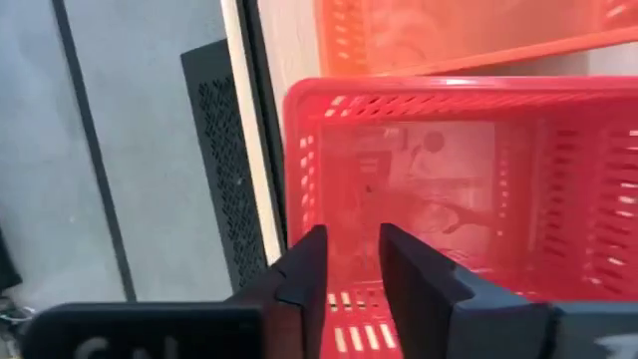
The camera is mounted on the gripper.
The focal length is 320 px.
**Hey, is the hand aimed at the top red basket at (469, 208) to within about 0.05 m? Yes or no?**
no

